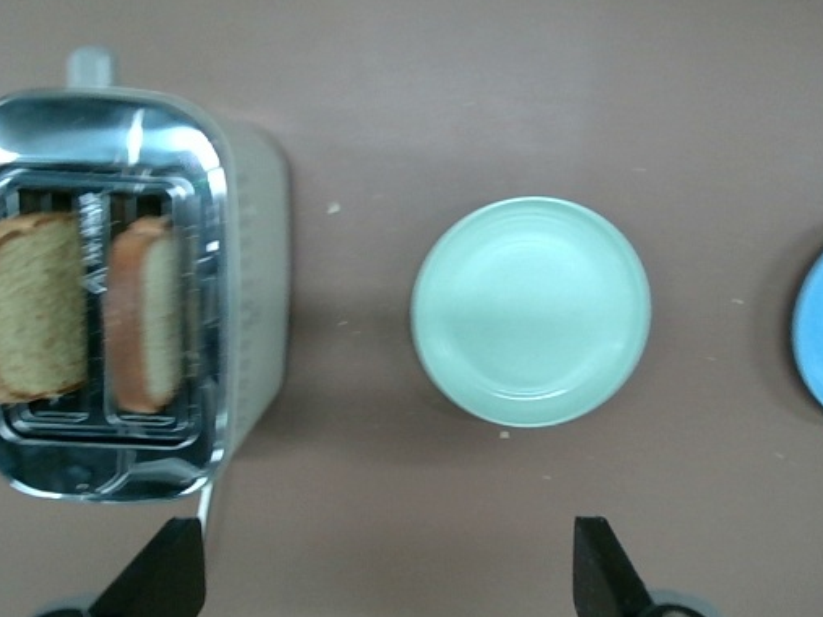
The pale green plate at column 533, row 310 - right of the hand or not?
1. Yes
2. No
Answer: 1.
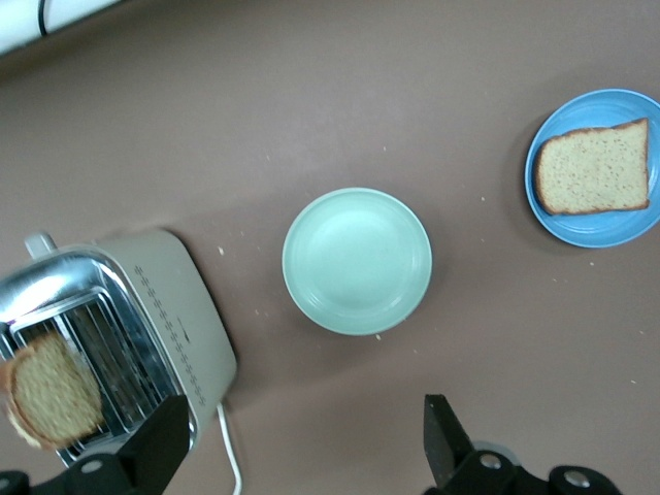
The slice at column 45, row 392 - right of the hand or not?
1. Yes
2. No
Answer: 2.
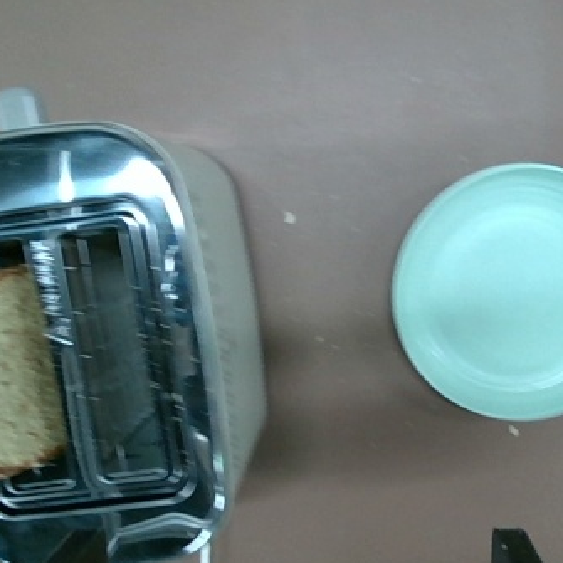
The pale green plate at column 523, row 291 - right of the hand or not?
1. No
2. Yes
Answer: 2.
